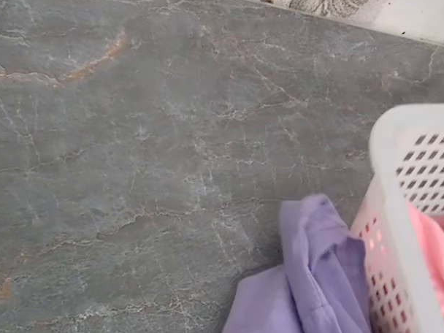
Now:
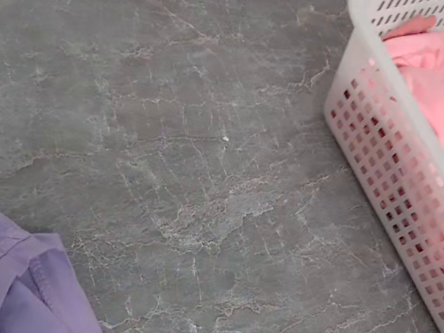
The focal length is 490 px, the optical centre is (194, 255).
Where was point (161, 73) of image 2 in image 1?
[254, 135]
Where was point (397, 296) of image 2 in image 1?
out of view
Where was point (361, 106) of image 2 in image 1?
moved
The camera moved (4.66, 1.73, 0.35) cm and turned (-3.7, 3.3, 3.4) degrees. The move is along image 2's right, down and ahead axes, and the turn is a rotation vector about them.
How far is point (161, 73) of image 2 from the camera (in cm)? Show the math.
Same point in image 1: (254, 135)
Lens distortion: small, but non-square pixels can throw off triangulation
Depth by eye ≈ 39.6 cm
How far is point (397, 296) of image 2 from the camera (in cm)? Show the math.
Same point in image 1: out of view, so can't triangulate
Depth by eye ≈ 40.6 cm
